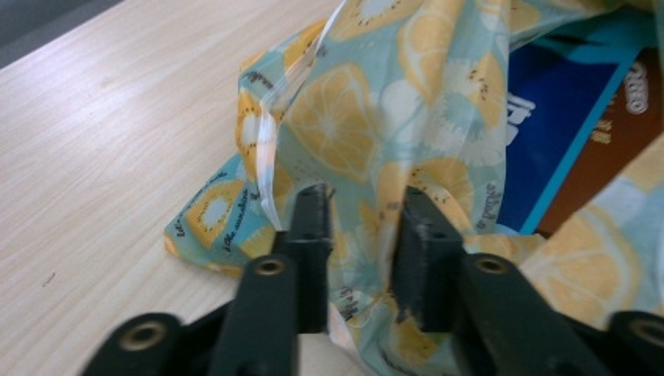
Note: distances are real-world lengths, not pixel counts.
Q1. Find the distance between the point at (30, 279) and the point at (207, 137). A rough figure will do.
A1. 0.14 meters

Q2. I'm trying to figure out how much farther back the point at (60, 199) is than the point at (209, 237). Any idea? A rough figure will do.
A2. 0.05 meters

Q3. Could you estimate how far the point at (207, 137) is from the camera? A rough figure will do.
A3. 0.25 meters

Q4. In this picture, how far from the camera is the point at (7, 157)? A rough figure will do.
A4. 0.25 meters

Q5. For this image, determine the depth of the point at (169, 151). A rough figure will do.
A5. 0.25 meters

